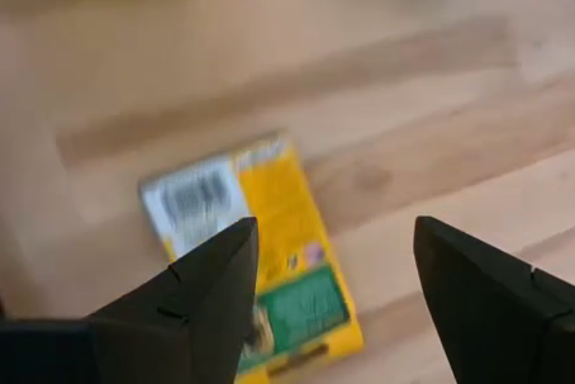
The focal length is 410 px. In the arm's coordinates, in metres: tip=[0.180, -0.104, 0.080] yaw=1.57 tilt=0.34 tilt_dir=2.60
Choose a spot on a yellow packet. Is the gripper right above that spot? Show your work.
Yellow packet: pixel (285, 214)
Going straight down, the gripper lands at: (292, 190)
Offset right in the image ~ -0.003 m
Offset up in the image ~ -0.011 m
Image right, in the arm's axes = (cos(yaw), sin(yaw)) = (cos(1.57), sin(1.57)) = (0.001, 1.000)
Image up, in the arm's axes = (-sin(yaw), cos(yaw)) = (-1.000, 0.001)
Move = offset right * image right + offset up * image up = -0.003 * (0.001, 1.000) + (-0.011) * (-1.000, 0.001) = (0.011, -0.003) m
New position = tip + move = (0.180, -0.104) + (0.011, -0.003) = (0.191, -0.107) m
Length of the move = sqrt(0.011**2 + (-0.003)**2) = 0.011 m
Lined up (within 0.02 m)? 0.011 < 0.02, so yes
